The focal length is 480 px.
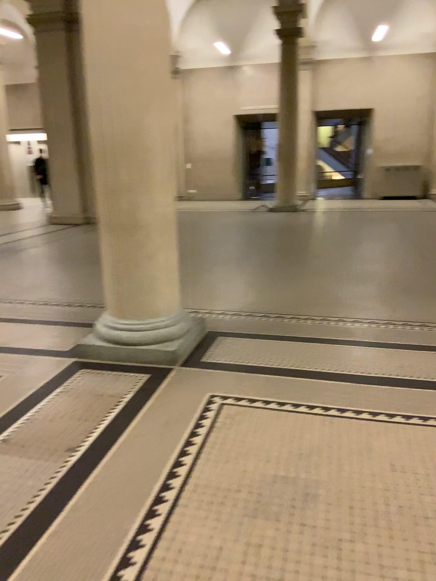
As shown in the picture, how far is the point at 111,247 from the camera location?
3.18 meters

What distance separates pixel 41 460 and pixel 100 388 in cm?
72

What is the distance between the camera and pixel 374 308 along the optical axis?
420 centimetres

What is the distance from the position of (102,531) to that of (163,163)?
211 cm

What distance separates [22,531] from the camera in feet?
5.75

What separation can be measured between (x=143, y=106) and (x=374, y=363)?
2.17 metres

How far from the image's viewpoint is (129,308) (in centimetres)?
324

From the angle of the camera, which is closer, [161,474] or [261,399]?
[161,474]

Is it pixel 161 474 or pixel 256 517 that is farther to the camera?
pixel 161 474

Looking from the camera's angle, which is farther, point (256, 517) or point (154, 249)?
point (154, 249)

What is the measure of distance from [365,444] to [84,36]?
279cm

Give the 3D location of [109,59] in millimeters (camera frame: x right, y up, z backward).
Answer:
(-650, 1356, -2910)

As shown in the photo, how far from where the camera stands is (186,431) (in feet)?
7.93

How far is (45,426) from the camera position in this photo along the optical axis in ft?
8.17

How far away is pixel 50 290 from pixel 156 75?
9.01ft

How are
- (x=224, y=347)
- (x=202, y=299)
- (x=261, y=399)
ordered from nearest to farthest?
(x=261, y=399) < (x=224, y=347) < (x=202, y=299)

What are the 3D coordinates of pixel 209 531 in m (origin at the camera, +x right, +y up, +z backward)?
(-0.03, -0.90, -1.76)

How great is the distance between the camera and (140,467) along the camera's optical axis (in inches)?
84.0

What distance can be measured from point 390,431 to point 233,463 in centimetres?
80

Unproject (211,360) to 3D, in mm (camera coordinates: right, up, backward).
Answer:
(-40, -519, -3266)

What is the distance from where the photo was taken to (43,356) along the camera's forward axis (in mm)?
3381

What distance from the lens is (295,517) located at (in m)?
1.82

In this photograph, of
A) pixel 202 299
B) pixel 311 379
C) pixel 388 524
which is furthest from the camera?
pixel 202 299
